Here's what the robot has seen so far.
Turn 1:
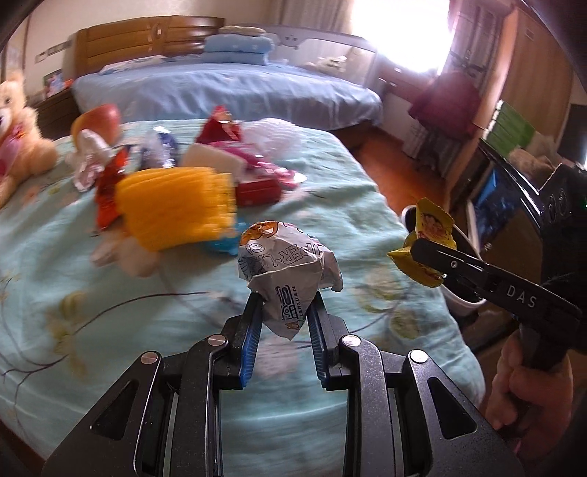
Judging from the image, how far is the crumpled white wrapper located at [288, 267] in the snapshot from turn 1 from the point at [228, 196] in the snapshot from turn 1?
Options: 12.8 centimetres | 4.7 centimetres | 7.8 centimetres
7.8 centimetres
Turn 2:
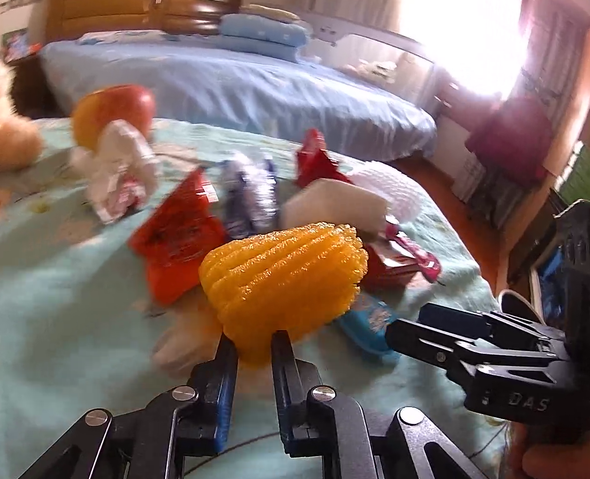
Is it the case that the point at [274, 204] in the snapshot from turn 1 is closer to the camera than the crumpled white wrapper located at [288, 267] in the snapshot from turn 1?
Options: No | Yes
No
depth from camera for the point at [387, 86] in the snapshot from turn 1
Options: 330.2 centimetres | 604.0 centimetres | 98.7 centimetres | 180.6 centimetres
180.6 centimetres
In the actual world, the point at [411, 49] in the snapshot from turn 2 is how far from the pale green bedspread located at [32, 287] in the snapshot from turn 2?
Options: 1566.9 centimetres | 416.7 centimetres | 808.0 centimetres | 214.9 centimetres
214.9 centimetres
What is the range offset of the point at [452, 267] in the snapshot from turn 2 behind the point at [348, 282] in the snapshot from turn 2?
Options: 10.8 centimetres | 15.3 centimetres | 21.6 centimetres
15.3 centimetres
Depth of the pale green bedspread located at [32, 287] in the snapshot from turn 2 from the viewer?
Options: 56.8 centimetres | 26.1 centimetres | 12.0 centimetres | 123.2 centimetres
12.0 centimetres
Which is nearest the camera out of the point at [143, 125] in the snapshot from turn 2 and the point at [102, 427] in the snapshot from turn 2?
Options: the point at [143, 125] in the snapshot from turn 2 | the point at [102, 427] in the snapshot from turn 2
the point at [102, 427] in the snapshot from turn 2
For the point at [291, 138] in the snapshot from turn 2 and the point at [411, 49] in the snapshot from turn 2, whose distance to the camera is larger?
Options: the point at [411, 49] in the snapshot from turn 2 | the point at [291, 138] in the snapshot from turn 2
the point at [411, 49] in the snapshot from turn 2
